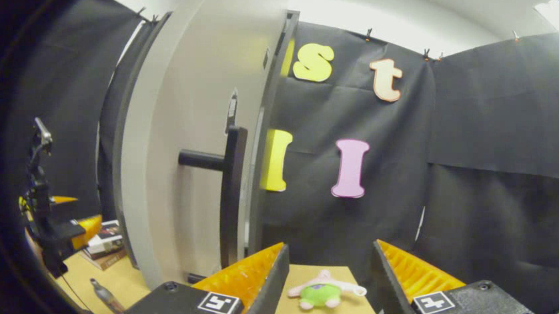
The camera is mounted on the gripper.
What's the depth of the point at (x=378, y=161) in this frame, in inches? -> Estimated at 36.6 inches.
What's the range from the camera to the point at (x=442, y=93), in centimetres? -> 84.7 centimetres.
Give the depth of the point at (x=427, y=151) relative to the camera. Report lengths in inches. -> Somewhere near 35.1 inches.
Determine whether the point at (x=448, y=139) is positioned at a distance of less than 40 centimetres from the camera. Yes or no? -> no
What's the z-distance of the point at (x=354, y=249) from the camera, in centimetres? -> Its depth is about 89.2 centimetres.
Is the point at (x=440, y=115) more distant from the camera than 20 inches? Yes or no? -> yes
